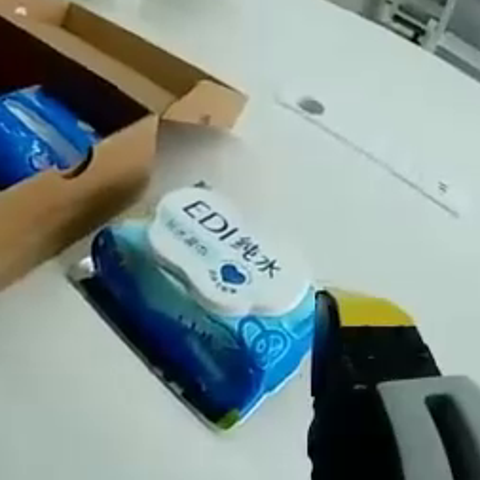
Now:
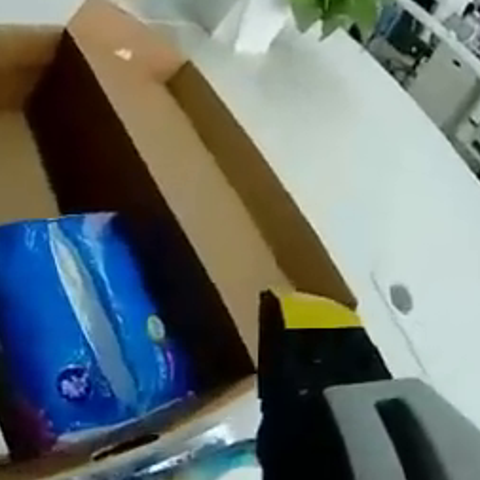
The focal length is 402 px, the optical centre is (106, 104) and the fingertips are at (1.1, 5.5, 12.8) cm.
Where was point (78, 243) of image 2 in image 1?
[22, 100]
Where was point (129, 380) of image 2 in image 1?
[72, 147]
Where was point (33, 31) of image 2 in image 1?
out of view
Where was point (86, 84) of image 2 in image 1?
[1, 27]
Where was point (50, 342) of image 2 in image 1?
[18, 145]
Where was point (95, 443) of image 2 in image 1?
[57, 171]
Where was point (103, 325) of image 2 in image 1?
[50, 129]
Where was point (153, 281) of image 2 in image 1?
[76, 108]
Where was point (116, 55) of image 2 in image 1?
[16, 13]
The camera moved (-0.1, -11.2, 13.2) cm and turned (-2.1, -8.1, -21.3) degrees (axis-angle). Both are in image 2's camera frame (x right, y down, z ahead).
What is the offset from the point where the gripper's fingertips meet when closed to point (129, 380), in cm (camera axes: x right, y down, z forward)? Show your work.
Match in image 1: (72, 147)
Lens distortion: too large to triangulate
Depth by eye ≈ 16.3 cm
Right of the camera ≈ 1.2 cm
Down from the camera ≈ 13.5 cm
Offset = (right, down, depth) - fingertips = (1.2, 13.5, 16.3) - (1.1, 5.5, 12.8) = (0.1, 8.0, 3.5) cm
Between the fingers? no
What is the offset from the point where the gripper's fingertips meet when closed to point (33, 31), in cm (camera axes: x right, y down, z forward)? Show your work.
Match in image 1: out of view, so can't triangulate
Depth by eye ≈ 31.8 cm
Right of the camera ≈ -5.9 cm
Down from the camera ≈ -5.9 cm
Offset = (right, down, depth) - fingertips = (-5.9, -5.9, 31.8) - (1.1, 5.5, 12.8) = (-7.0, -11.4, 19.0) cm
Between the fingers? no
